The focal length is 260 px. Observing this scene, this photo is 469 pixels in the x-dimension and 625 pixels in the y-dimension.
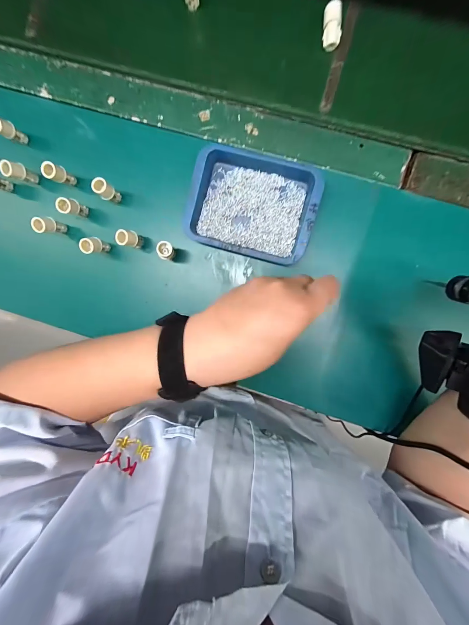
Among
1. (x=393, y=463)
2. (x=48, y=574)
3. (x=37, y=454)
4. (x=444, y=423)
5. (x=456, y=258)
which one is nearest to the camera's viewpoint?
(x=48, y=574)

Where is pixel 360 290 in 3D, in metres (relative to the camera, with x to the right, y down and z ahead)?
(0.172, -0.030, 0.350)

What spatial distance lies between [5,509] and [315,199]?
37.5cm

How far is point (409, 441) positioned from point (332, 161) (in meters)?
0.355

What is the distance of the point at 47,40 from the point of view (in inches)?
13.52

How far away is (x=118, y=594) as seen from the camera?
0.425 ft

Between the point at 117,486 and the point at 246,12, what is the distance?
57.0 cm

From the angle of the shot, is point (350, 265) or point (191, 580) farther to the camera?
point (350, 265)

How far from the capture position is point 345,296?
358 millimetres

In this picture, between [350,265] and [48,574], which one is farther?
[350,265]

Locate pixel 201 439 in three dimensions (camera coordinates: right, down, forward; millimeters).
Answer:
(-27, 104, 210)

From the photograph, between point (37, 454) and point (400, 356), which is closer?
point (37, 454)

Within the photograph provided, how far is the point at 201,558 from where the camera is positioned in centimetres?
14.9

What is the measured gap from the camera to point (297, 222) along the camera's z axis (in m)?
0.325

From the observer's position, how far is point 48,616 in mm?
122

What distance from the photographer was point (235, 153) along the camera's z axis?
1.041 ft

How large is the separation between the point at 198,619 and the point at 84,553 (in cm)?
7.2

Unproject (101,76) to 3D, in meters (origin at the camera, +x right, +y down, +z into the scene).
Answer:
(-0.175, -0.311, 0.337)

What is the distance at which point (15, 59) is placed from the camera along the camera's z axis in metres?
0.346

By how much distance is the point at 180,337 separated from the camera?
8.29 inches

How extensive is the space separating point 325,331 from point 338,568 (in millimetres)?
257

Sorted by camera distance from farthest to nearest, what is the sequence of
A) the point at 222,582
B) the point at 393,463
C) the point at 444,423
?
the point at 393,463 > the point at 444,423 > the point at 222,582

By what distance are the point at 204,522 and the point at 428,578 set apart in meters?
0.191
